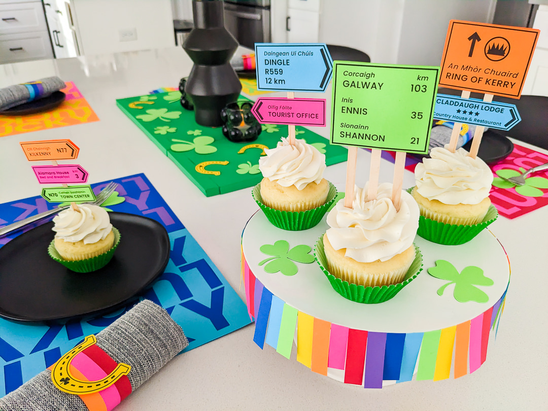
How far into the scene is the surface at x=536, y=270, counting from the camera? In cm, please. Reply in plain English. The z-distance from the camera to the surface at x=536, y=270 is 53.8 centimeters.
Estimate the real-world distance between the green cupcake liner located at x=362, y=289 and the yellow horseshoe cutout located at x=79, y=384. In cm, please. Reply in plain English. As the crow flies, the green cupcake liner located at x=362, y=289 to the yellow horseshoe cutout located at x=79, y=384 is 19.9 centimeters.
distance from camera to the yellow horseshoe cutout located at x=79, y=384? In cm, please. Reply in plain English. The scene depth at the yellow horseshoe cutout located at x=79, y=384 is 39.4 centimeters.
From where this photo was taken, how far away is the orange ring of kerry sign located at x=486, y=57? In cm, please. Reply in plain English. From the viewpoint of this photo, the orange ring of kerry sign located at x=486, y=57 is 44.0 centimeters away.
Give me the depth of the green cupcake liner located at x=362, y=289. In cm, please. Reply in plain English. From the look of it, the green cupcake liner located at x=362, y=289 is 39.3 centimeters from the camera.
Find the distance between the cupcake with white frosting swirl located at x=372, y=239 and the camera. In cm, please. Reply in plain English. The distance between the lens and the cupcake with white frosting swirl located at x=372, y=239 is 39.7 centimeters.
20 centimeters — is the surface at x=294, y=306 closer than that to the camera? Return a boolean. False
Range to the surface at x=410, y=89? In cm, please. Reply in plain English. In this image, the depth of the surface at x=410, y=89 is roughly 36.6 centimeters.
